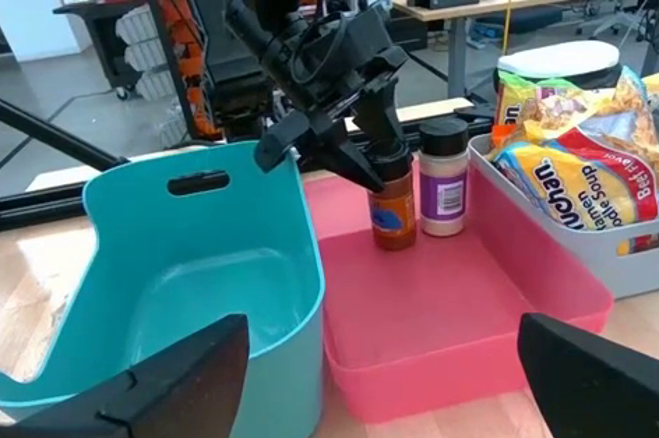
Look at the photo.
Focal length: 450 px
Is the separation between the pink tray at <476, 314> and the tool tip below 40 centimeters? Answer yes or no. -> yes
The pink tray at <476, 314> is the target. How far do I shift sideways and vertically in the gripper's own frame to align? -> right 10.4 centimeters, down 12.5 centimeters
